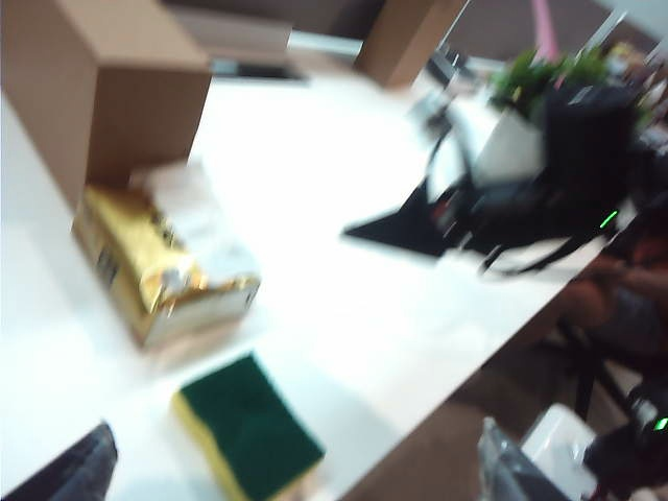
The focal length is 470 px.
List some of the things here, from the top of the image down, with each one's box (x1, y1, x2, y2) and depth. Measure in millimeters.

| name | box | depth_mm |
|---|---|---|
| brown cardboard box | [1, 0, 211, 208] | 340 |
| brown cardboard box | [356, 0, 466, 87] | 977 |
| green plant | [492, 48, 607, 120] | 854 |
| gold tissue pack | [73, 185, 260, 345] | 357 |
| green and yellow sponge | [172, 356, 324, 501] | 337 |

